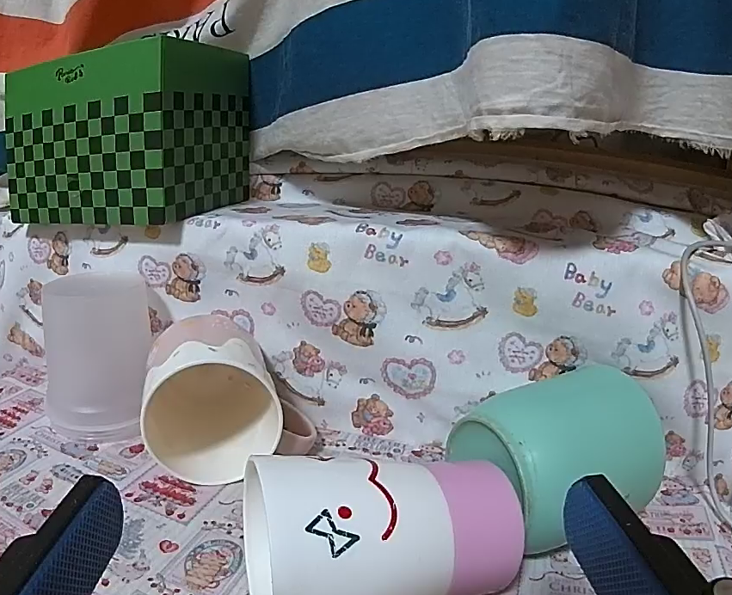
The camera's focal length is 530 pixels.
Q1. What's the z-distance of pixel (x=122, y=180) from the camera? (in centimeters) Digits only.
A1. 34.0

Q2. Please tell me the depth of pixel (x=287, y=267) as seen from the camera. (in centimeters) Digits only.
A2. 34.5

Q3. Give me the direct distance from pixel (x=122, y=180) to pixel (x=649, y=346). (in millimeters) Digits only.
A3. 370

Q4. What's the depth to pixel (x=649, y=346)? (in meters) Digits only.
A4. 0.298

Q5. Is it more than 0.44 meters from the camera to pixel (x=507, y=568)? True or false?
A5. false

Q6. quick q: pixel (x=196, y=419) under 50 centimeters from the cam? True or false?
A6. true

